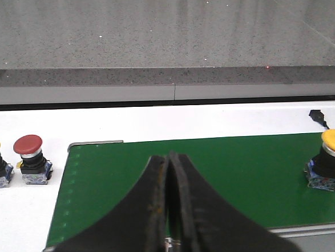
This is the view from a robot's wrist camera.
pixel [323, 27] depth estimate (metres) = 0.716
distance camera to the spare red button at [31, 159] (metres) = 0.406
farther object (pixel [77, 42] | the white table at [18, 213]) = pixel [77, 42]
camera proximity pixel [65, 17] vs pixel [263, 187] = pixel [263, 187]
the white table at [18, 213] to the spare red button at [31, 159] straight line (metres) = 0.075
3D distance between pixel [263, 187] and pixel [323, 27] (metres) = 0.563
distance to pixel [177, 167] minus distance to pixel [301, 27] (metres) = -0.612
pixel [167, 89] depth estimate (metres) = 0.582
